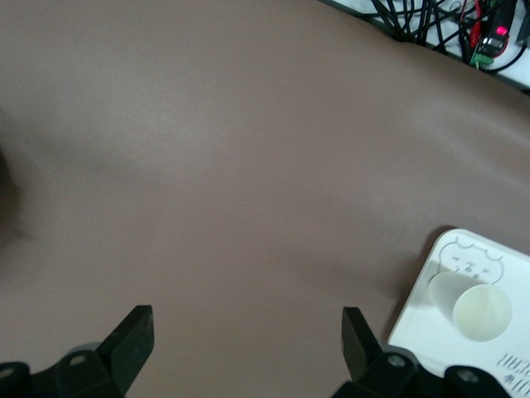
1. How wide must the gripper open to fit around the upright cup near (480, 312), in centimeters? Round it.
6 cm.
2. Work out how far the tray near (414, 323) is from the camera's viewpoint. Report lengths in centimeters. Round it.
48 cm.
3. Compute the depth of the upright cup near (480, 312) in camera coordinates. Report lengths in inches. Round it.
15 in.
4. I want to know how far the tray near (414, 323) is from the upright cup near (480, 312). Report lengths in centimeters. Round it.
11 cm.
